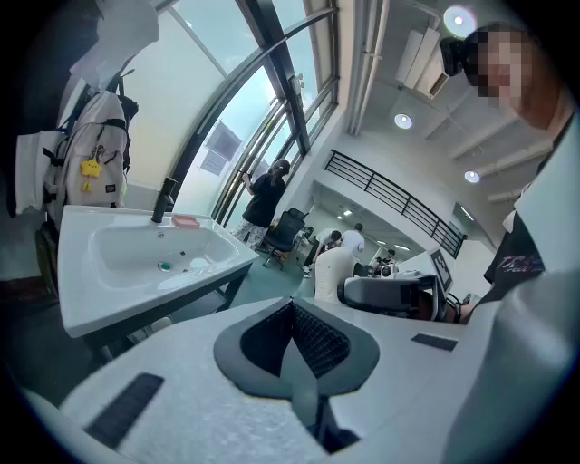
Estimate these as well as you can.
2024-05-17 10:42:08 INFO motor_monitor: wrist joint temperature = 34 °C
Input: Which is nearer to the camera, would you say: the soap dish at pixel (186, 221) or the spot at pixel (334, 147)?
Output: the soap dish at pixel (186, 221)
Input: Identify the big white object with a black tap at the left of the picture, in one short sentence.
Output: It is a white sink.
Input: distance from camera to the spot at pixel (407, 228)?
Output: around 370 centimeters
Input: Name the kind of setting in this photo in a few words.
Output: A bright, high-ceilinged indoor workspace.
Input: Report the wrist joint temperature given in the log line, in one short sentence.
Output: The logged wrist joint temperature is 34 °C.
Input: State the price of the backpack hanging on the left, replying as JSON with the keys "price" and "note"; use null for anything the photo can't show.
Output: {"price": null, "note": "The price can't be told from the photo."}
